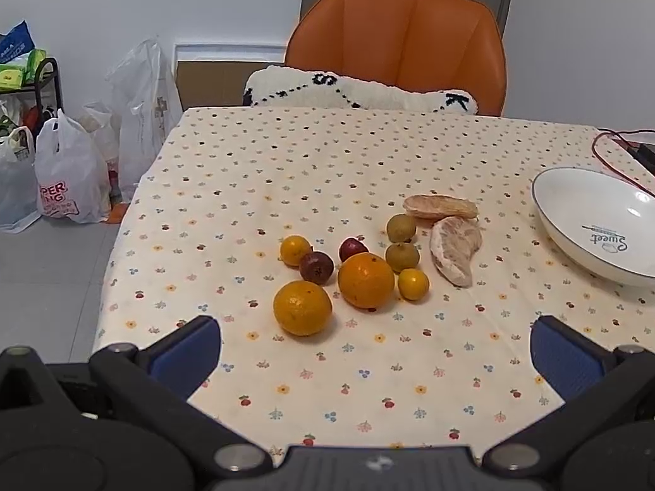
Can you estimate how wide the small orange fruit at (364, 275) actually is?
[A] 4.1 centimetres [B] 8.4 centimetres [C] 17.2 centimetres
=> [A]
Camera-to-white plate range?
[A] 97.5 centimetres [B] 49.8 centimetres
=> [B]
